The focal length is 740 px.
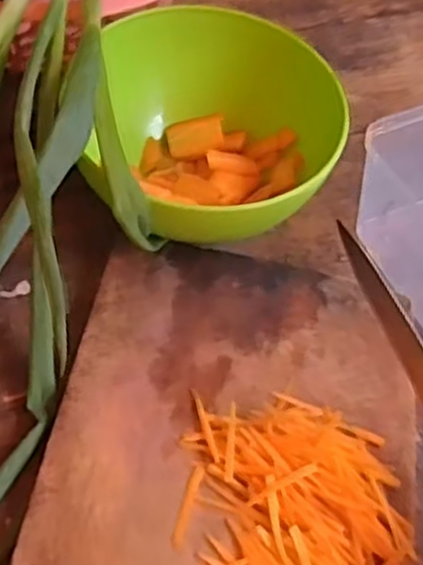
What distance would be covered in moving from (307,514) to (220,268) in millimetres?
130

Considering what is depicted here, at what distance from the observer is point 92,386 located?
35.9 cm

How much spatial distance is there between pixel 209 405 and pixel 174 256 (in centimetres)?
8.5

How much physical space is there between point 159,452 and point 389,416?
0.362 feet

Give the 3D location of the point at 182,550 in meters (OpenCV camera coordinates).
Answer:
(-0.013, 0.109, 0.327)

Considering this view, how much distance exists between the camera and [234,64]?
1.417 ft

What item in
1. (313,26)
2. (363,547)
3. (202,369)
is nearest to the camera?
(363,547)

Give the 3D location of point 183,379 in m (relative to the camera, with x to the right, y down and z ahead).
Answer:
(-0.014, 0.045, 0.366)

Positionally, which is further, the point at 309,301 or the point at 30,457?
the point at 309,301

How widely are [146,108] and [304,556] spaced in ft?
0.852

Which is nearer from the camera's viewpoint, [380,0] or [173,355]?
[173,355]

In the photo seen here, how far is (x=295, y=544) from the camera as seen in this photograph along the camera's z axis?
32.7cm

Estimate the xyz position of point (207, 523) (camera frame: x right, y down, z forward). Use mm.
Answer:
(-2, 100, 333)

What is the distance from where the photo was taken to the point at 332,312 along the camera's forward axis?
39.3cm

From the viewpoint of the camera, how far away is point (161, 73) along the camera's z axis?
1.446ft

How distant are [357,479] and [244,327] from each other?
0.290 ft

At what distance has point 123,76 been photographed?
0.437 m

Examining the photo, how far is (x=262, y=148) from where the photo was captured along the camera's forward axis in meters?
0.448

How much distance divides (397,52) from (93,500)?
39.2 cm

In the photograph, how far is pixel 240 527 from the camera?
0.333 m

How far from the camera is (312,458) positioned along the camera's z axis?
34.1 centimetres

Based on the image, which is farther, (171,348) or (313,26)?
(313,26)

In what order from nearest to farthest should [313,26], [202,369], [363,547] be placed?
[363,547] < [202,369] < [313,26]
